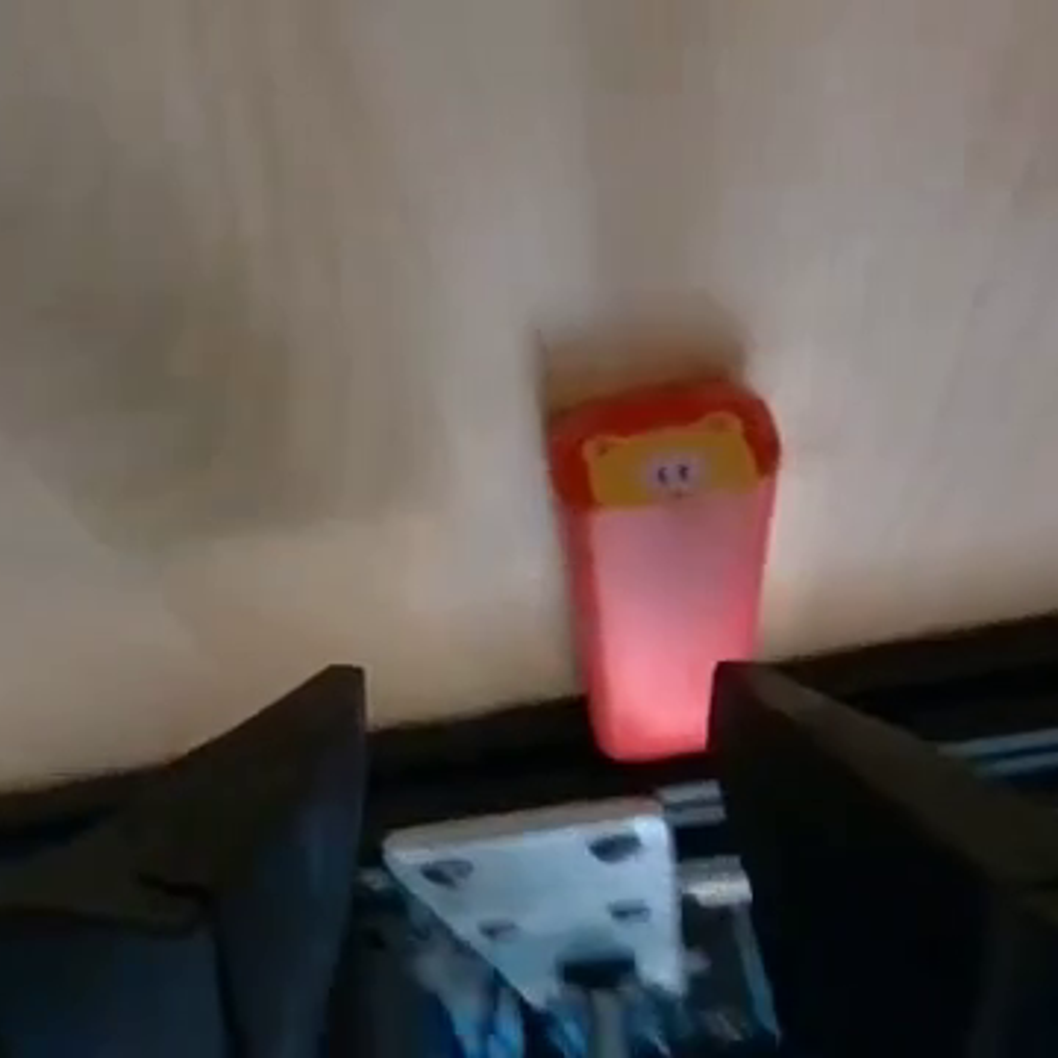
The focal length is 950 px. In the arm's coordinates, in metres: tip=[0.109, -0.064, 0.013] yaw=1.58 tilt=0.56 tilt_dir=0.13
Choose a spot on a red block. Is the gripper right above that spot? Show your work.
Red block: at (659, 574)
Spot straight below the gripper: (522, 537)
Gap right in the picture: about 0.014 m
Gap up in the picture: about 0.008 m, after correcting for the viewing angle (in raw pixels, the point is below the landing spot)
Picture right, in the arm's axes = (cos(yaw), sin(yaw)) = (cos(1.58), sin(1.58)) = (-0.009, 1.000)
Picture up, in the arm's axes = (-sin(yaw), cos(yaw)) = (-1.000, -0.009)
Move = gap right * picture right + gap up * picture up = 0.014 * (-0.009, 1.000) + 0.008 * (-1.000, -0.009) = (-0.008, 0.014) m
Target = tip + move = (0.109, -0.064) + (-0.008, 0.014) = (0.101, -0.050) m
Distance to move = sqrt((-0.008)^2 + 0.014^2) = 0.016 m
Lined up (within 0.02 m)? 0.016 < 0.02, so yes
